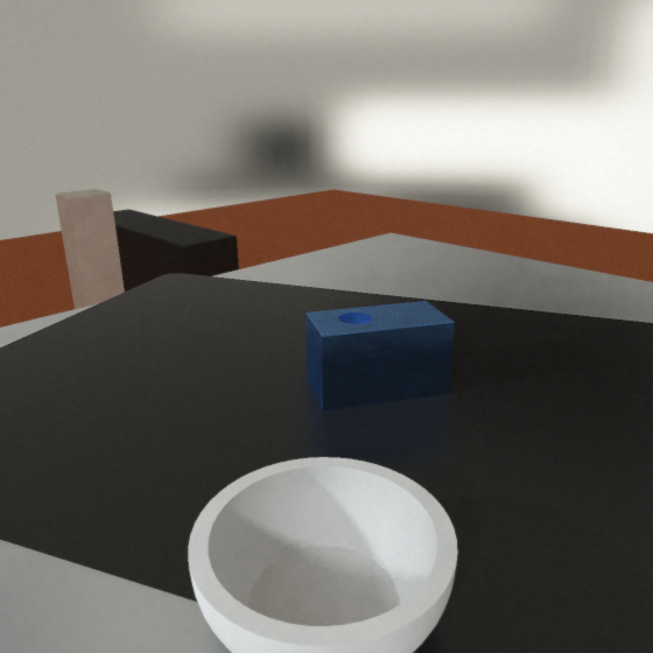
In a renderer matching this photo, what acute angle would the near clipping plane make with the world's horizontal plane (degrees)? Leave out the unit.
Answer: 69
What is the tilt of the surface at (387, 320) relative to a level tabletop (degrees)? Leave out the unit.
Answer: 0
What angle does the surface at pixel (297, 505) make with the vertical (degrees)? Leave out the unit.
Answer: 20
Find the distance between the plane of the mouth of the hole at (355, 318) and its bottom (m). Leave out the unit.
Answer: 0.003
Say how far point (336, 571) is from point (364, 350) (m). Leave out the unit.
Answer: 0.108
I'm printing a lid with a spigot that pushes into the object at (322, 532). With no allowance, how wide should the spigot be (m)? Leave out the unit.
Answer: 0.059
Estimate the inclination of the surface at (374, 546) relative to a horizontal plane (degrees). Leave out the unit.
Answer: 49
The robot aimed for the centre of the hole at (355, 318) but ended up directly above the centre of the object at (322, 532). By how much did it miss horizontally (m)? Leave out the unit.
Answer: 0.132
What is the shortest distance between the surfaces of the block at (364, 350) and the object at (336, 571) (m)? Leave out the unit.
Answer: 0.075
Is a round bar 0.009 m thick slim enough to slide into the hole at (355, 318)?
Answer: Yes.
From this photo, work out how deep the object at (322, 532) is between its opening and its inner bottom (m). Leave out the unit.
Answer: 0.023
